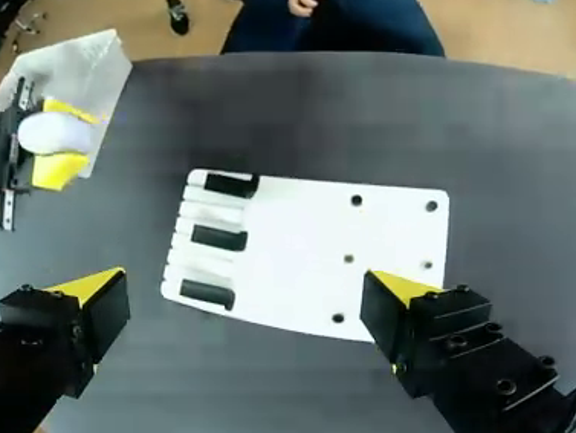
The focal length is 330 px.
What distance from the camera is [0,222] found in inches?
7.45

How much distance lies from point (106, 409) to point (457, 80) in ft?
2.071

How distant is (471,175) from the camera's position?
318mm

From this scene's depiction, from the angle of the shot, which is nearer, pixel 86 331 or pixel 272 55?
pixel 86 331

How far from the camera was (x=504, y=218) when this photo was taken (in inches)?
11.78

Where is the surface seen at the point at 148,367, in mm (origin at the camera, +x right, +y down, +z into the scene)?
(-160, 192, 339)

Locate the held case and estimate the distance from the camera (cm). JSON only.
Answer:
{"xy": [61, 130], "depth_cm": 15.3}

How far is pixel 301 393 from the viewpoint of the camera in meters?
0.303

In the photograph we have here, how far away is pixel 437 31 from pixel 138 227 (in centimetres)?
143.2

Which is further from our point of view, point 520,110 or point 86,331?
point 520,110

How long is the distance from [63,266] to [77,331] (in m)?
0.434

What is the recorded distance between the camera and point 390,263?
1.024ft

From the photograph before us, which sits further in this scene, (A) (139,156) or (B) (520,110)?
(A) (139,156)

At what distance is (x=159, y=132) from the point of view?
1.356ft

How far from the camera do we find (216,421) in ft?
1.019

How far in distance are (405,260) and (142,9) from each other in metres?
2.135

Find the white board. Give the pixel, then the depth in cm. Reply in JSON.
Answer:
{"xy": [320, 250], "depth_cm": 32.9}

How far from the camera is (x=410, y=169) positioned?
0.335 metres

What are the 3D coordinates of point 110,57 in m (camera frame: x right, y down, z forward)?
(-0.273, -0.238, 0.400)
